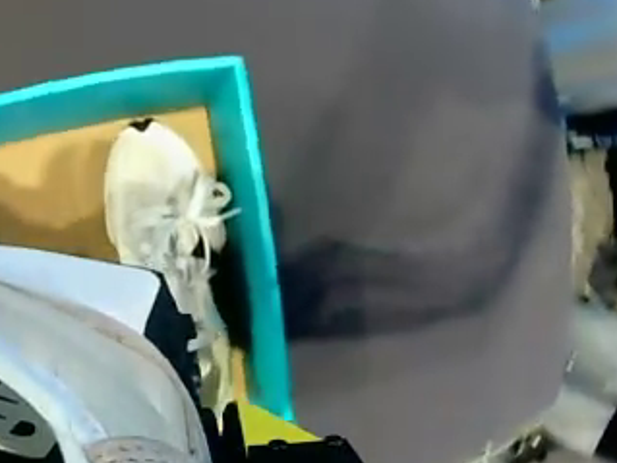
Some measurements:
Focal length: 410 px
Q: What is the depth value of point column 279, row 320? (Unit: metres)
A: Approx. 0.309 m.
Q: What is the depth value of point column 4, row 4? (Unit: metres)
A: Approx. 0.316 m.
Q: What is the depth value of point column 525, row 285? (Unit: metres)
A: Approx. 0.627 m.
Q: What is the depth value of point column 204, row 277? (Unit: metres)
A: Approx. 0.329 m.
Q: What is the depth value of point column 109, row 248? (Unit: metres)
A: Approx. 0.380 m.
